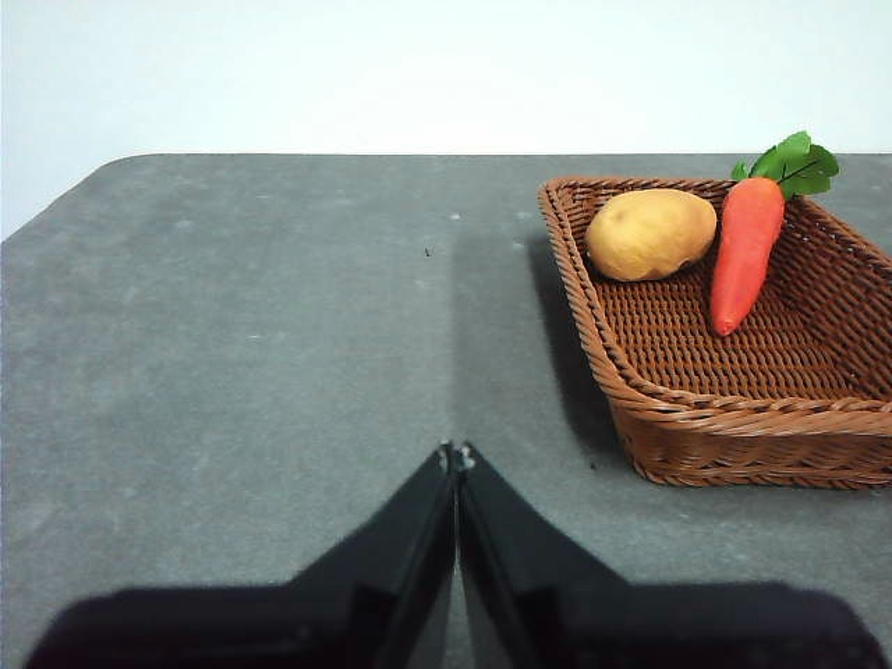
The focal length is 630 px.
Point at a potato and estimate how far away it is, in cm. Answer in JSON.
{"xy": [655, 230], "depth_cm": 41.0}
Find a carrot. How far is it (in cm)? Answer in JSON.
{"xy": [797, 166], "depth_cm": 43.9}
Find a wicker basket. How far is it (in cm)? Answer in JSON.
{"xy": [782, 403], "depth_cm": 24.5}
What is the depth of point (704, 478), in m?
0.286
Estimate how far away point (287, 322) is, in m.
0.402
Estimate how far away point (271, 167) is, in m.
0.674
